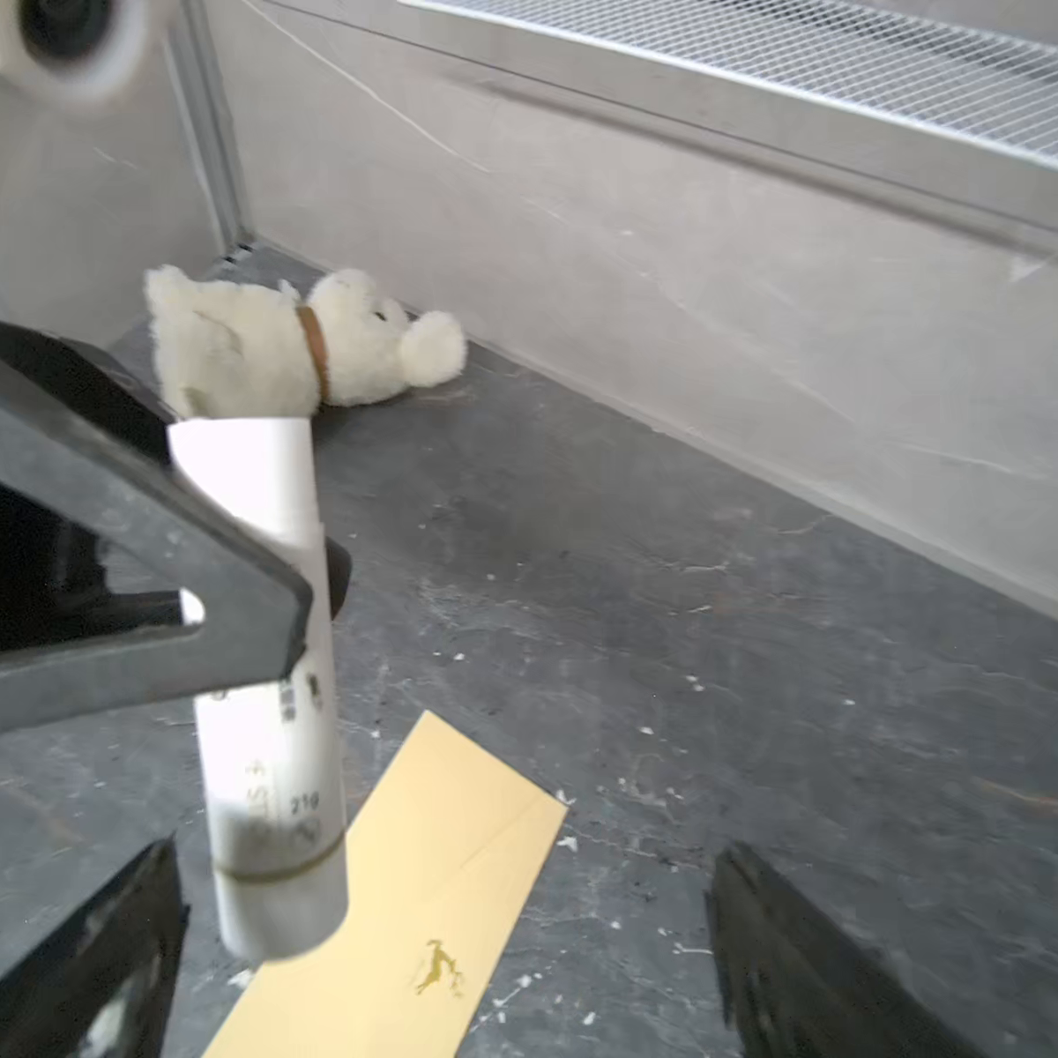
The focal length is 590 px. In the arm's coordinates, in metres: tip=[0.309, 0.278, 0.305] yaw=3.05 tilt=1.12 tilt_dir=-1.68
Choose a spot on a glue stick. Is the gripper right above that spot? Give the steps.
Glue stick: pixel (268, 725)
Spot straight below the gripper: (428, 974)
Gap right in the picture: about -0.030 m
Gap up in the picture: about 0.019 m
Picture right, in the arm's axes = (cos(yaw), sin(yaw)) = (cos(3.05), sin(3.05)) = (-0.996, 0.091)
Picture up, in the arm's axes = (-sin(yaw), cos(yaw)) = (-0.091, -0.996)
Move = gap right * picture right + gap up * picture up = -0.030 * (-0.996, 0.091) + 0.019 * (-0.091, -0.996) = (0.028, -0.022) m
Goal = tip + move = (0.309, 0.278) + (0.028, -0.022) = (0.337, 0.256) m
Length of the move = sqrt(0.028^2 + (-0.022)^2) = 0.036 m
Lined up (within 0.02 m)? 0.036 >= 0.02, so no
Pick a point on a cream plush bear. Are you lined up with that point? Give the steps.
Cream plush bear: pixel (250, 354)
Spot straight below the gripper: (428, 974)
Gap right in the picture: about -0.147 m
Gap up in the picture: about 0.371 m
Picture right, in the arm's axes = (cos(yaw), sin(yaw)) = (cos(3.05), sin(3.05)) = (-0.996, 0.091)
Picture up, in the arm's axes = (-sin(yaw), cos(yaw)) = (-0.091, -0.996)
Move = gap right * picture right + gap up * picture up = -0.147 * (-0.996, 0.091) + 0.371 * (-0.091, -0.996) = (0.113, -0.383) m
Goal = tip + move = (0.309, 0.278) + (0.113, -0.383) = (0.422, -0.105) m
Length of the move = sqrt(0.113^2 + (-0.383)^2) = 0.399 m
Lined up (within 0.02 m)? 0.399 >= 0.02, so no
